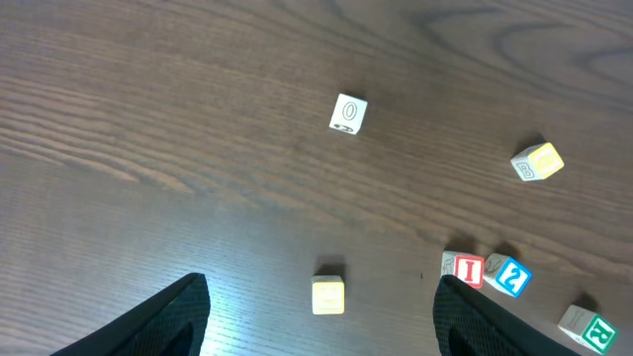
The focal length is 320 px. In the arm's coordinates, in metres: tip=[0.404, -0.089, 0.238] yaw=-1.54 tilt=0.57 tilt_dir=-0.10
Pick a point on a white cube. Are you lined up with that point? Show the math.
White cube: at (584, 324)
Where the gripper would land: (298, 235)
Error right in the image ≈ 0.290 m
Error up in the image ≈ -0.088 m
Image right, in the arm's axes = (cos(yaw), sin(yaw)) = (cos(-1.54), sin(-1.54)) = (0.031, -1.000)
Image up, in the arm's axes = (-sin(yaw), cos(yaw)) = (1.000, 0.031)
Move = error right * image right + error up * image up = 0.290 * (0.031, -1.000) + (-0.088) * (1.000, 0.031) = (-0.079, -0.293) m
Target = tip + move = (0.404, -0.089) + (-0.079, -0.293) = (0.325, -0.382) m
Distance to move = sqrt((-0.079)^2 + (-0.293)^2) = 0.303 m
Lined up (within 0.02 m)? 0.303 >= 0.02, so no
